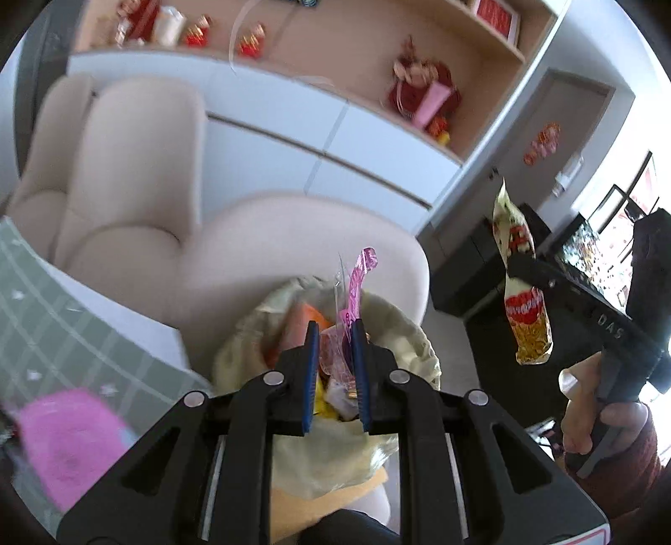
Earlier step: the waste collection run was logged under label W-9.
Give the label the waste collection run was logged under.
W-9
Checking: how far is the pale yellow bag at column 402, row 348 from my camera right now (cm)?
32.0 cm
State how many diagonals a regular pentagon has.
A regular pentagon has five diagonals.
Along the viewing direction, how far away is the beige armchair at column 260, row 247 (cm)?
26.3 cm
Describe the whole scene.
A black gripper with blue-lined fingers is at a pink wrapper above an open, pale bag of litter in a room with beige chairs. On the right, a hand grips a second black device that holds a red and gold packet. A table with a green checked cloth is on the left, and shelves with red decorations stand behind the chairs.
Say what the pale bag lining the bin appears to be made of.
Thin plastic
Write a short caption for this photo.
Gripper holding a pink wrapper over a bag
